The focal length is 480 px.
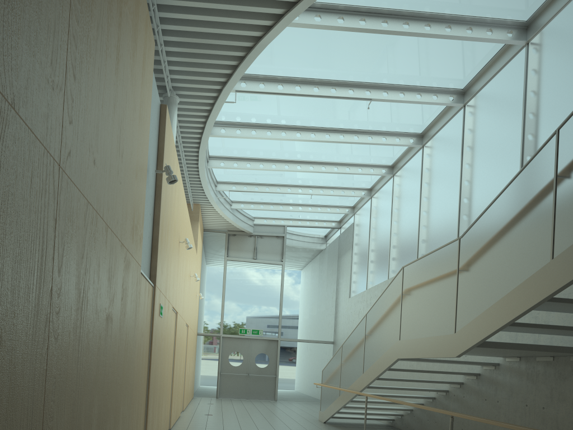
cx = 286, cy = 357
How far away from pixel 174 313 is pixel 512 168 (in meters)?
5.63

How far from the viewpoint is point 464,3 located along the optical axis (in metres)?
6.12

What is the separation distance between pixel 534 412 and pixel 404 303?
6.95ft

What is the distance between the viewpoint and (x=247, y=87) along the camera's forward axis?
775 cm

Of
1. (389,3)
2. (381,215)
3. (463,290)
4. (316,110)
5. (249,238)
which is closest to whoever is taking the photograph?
(463,290)

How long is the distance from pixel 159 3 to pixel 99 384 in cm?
476

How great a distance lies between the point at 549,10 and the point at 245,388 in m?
12.5

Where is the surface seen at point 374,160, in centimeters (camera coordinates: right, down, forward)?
(209, -467, 1128)

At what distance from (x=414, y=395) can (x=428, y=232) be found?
10.7 feet

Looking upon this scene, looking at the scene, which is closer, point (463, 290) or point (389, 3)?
point (463, 290)

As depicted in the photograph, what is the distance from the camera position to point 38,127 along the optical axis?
1.85 metres

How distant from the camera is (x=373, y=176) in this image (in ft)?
40.5

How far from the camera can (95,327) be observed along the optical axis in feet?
9.41

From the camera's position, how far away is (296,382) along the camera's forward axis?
16.5 meters

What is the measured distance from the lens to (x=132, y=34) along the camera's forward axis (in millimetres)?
3423

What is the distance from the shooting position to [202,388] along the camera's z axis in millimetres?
15986

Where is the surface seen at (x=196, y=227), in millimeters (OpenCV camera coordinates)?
(-2488, -3587, 13088)

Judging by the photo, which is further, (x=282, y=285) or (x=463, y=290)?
(x=282, y=285)

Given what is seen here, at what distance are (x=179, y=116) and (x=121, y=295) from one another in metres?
5.83

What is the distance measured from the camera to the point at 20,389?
1.83m

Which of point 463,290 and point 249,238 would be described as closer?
point 463,290

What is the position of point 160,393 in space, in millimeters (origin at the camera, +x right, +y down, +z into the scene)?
(-1697, 491, 6393)

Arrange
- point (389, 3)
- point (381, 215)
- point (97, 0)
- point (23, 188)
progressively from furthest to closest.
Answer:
point (381, 215)
point (389, 3)
point (97, 0)
point (23, 188)
